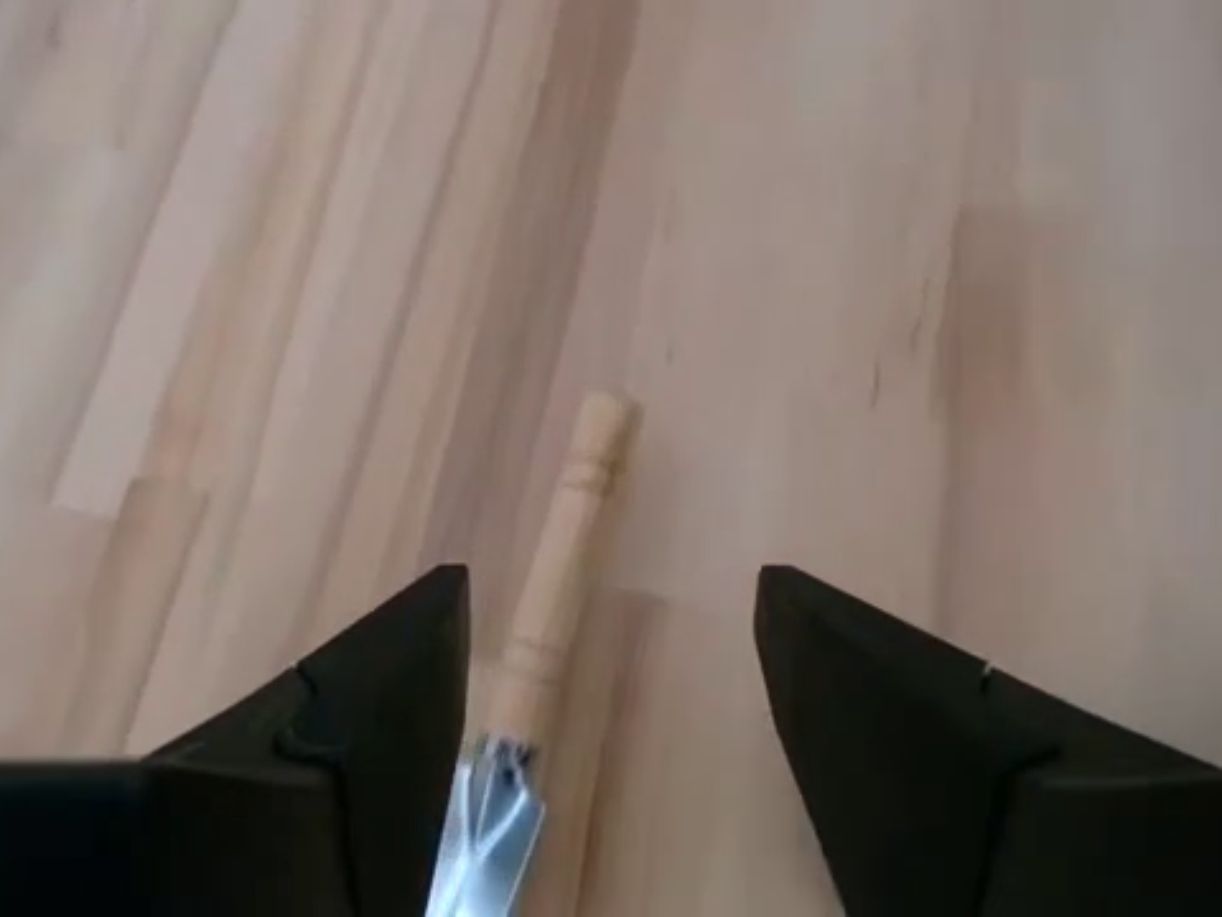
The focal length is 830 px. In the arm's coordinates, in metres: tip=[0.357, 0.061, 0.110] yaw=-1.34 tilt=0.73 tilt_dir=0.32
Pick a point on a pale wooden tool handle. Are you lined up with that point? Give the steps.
Pale wooden tool handle: pixel (533, 661)
Spot straight below the gripper: (621, 700)
Gap right in the picture ≈ -0.023 m
Gap up in the picture ≈ 0.008 m
Picture right, in the arm's axes = (cos(yaw), sin(yaw)) = (cos(-1.34), sin(-1.34)) = (0.229, -0.973)
Picture up, in the arm's axes = (-sin(yaw), cos(yaw)) = (0.973, 0.229)
Move = gap right · picture right + gap up · picture up = -0.023 · (0.229, -0.973) + 0.008 · (0.973, 0.229) = (0.003, 0.024) m
Target = tip + move = (0.357, 0.061) + (0.003, 0.024) = (0.360, 0.085) m
Distance to move = √(0.003² + 0.024²) = 0.024 m
Lined up (within 0.02 m)? 0.024 ≥ 0.02, so no
